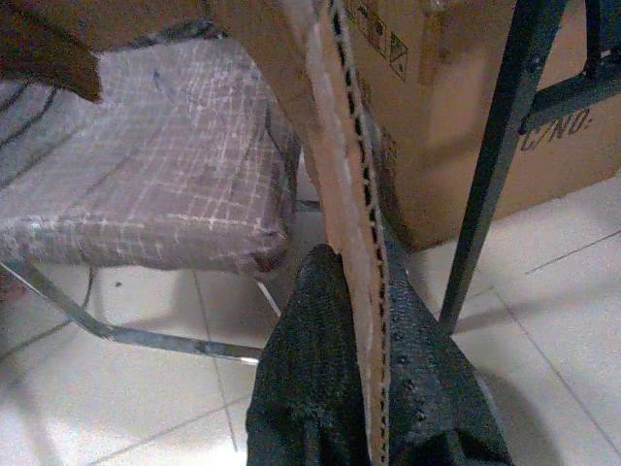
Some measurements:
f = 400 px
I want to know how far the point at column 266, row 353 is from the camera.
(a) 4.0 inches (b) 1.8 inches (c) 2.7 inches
c
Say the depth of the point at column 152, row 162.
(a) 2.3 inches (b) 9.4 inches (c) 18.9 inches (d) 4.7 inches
c
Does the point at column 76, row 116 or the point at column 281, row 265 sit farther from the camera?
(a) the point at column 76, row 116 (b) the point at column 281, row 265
a
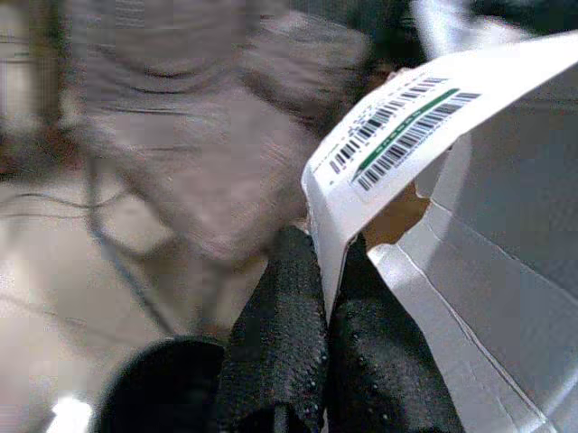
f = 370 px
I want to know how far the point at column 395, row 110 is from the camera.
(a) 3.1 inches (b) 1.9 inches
a
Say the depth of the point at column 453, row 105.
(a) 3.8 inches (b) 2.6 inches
b
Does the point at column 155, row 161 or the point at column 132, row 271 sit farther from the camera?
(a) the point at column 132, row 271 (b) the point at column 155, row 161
a
